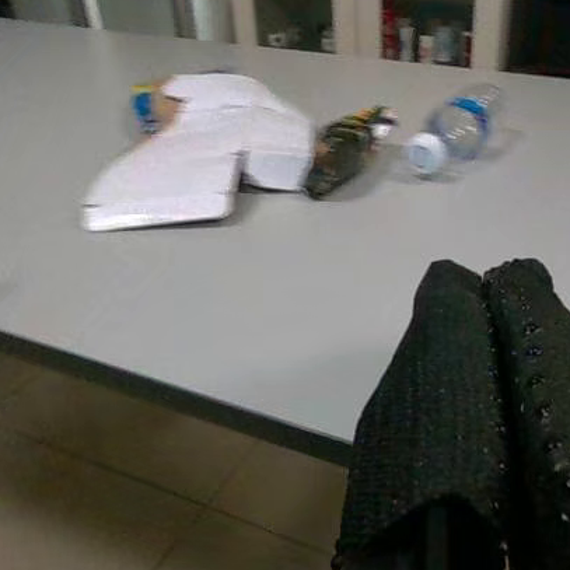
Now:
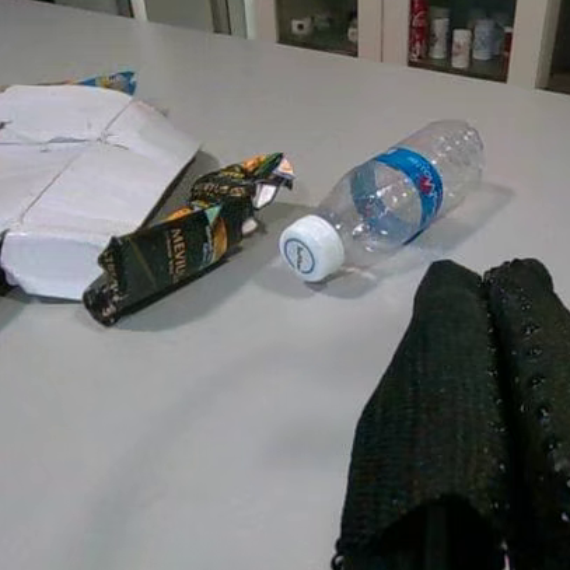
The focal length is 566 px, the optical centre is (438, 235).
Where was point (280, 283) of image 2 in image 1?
[406, 180]
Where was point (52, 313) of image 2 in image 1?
[284, 196]
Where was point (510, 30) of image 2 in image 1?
[468, 33]
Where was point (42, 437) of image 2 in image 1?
[327, 241]
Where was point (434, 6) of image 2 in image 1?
[398, 17]
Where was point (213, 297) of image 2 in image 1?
[371, 187]
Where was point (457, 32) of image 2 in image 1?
[422, 38]
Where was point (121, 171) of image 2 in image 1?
[281, 122]
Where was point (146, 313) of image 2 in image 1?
[338, 195]
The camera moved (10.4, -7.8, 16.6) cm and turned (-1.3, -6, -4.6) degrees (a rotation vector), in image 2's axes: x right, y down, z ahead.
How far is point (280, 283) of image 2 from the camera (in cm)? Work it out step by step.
Same point in image 1: (406, 180)
Lens distortion: small
Without the rotation = (406, 180) rotated by (1.3, 6, 4.6) degrees = (470, 167)
Parallax in x = 470 - 280 = 190 px
Pixels from centre = 470 - 438 = 32 px
Depth = (focal length * move right - pixels from centre * move ahead) / parallax = (566 * 10.4 - 32 * 16.6) / 190 = (5886.4 - 531.2) / 190 = 5355.2 / 190 = 28.2 cm
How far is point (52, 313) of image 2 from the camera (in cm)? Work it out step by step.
Same point in image 1: (284, 196)
Lens distortion: small
Without the rotation = (284, 196) rotated by (1.3, 6, 4.6) degrees = (350, 174)
Parallax in x = 350 - 52 = 298 px
Pixels from centre = 350 - 438 = -88 px
Depth = (focal length * move right - pixels from centre * move ahead) / parallax = (566 * 10.4 - (-88) * 16.6) / 298 = (5886.4 - (-1460.8)) / 298 = 7347.2 / 298 = 24.7 cm
